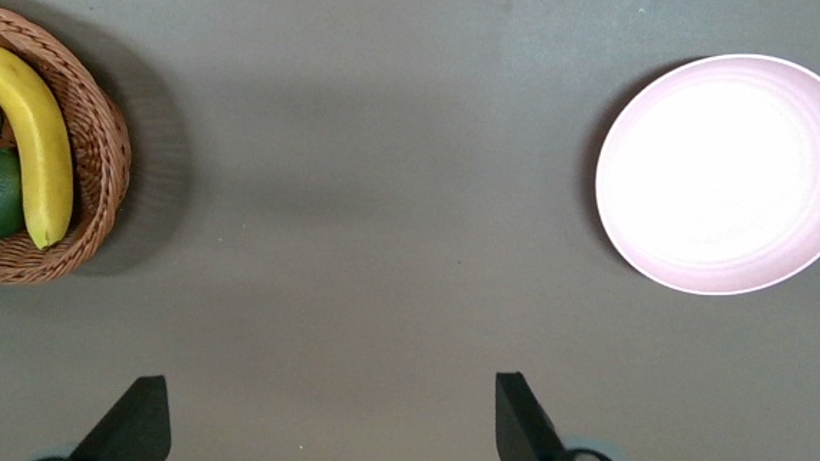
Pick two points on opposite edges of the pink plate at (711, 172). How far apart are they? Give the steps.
True size ~ 19.6 cm
Edge pixels: (710, 57), (710, 294)
Size in pixels = 294 - 57 = 237 px
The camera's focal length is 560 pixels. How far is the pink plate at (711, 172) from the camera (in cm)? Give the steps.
Depth = focal length * true size / size in pixels = 560 * 19.6 / 237 = 46.3 cm
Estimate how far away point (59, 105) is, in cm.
52.5
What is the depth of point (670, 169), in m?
0.457
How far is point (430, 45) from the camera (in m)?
0.474
